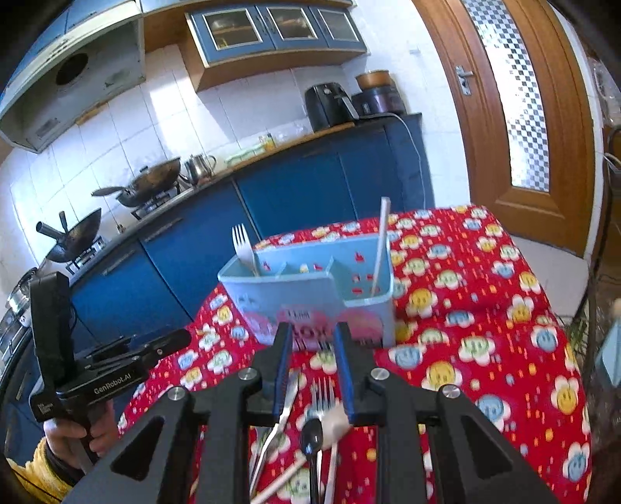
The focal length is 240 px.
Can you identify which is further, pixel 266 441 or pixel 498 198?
pixel 498 198

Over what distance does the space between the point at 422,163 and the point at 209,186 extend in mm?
1296

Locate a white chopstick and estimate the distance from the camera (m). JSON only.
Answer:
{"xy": [379, 244], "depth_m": 0.233}

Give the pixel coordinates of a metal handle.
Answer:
[278, 427]

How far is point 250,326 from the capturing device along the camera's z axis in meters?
0.293

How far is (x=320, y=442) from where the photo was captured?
164mm

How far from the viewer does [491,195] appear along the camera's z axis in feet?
3.578

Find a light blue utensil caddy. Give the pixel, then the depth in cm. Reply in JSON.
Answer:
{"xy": [311, 302], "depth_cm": 22.8}

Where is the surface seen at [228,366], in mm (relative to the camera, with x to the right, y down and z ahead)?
(-113, 133, 291)

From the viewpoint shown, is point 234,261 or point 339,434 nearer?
point 339,434

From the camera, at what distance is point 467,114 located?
90.8 cm

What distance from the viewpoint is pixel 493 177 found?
1.017 meters

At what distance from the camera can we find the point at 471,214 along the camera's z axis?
0.389 meters

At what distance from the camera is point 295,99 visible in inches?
49.01

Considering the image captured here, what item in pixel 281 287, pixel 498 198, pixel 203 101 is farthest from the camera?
pixel 498 198

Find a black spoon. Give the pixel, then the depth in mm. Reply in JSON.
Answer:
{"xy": [313, 438], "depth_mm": 167}

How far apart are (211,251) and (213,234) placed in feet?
0.188

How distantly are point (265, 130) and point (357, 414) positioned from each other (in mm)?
1471

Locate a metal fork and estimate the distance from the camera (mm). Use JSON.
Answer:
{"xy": [324, 396], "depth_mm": 216}

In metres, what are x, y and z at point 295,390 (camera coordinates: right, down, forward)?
(-0.017, 0.129, 0.231)

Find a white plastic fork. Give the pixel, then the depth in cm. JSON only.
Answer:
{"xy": [243, 248], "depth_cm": 29.9}

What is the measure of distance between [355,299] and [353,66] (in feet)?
5.967

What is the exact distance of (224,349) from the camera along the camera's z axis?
32.2 cm
